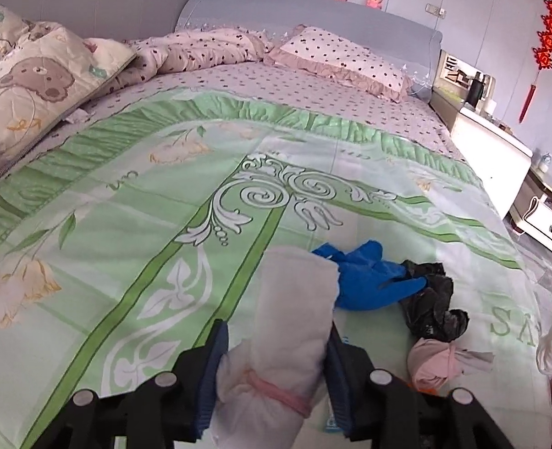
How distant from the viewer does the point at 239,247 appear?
0.308 meters

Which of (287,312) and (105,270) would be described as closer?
(287,312)

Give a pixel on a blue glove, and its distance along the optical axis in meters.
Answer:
[367,281], 0.257 meters

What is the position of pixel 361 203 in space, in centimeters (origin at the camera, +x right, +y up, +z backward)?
(13.0, 3.4, -41.9)

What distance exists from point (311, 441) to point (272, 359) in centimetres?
13.8

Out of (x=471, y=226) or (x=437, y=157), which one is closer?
(x=471, y=226)

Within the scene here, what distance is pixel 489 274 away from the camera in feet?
1.076

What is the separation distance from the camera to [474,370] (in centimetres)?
17.7

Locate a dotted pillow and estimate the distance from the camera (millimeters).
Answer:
[345,58], 1373 millimeters

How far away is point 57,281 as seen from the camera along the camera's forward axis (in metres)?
0.219

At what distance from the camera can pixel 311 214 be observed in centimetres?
37.7

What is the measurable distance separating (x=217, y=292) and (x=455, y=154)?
0.865 metres

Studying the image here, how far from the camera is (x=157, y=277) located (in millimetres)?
253

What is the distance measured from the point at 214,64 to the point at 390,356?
1.480m

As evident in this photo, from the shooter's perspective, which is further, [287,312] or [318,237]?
[318,237]

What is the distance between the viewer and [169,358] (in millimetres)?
193

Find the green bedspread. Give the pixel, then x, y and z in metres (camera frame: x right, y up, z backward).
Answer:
(97,228), at (-0.211, 0.001, -0.287)

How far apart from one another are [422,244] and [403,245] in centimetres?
3.6

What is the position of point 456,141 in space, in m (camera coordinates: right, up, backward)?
(0.788, 0.385, -1.018)

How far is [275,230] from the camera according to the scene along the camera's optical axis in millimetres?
339
